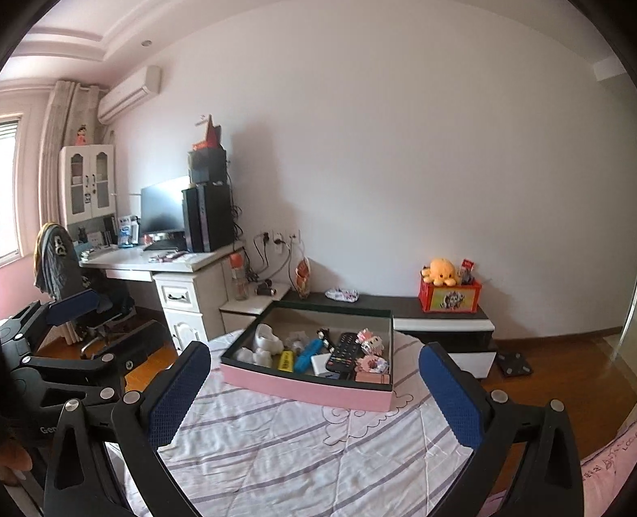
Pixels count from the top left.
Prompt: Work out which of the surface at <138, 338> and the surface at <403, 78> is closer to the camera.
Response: It's the surface at <138, 338>.

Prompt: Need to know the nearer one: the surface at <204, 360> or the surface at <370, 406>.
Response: The surface at <204, 360>.

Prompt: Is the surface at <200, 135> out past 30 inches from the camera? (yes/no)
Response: yes

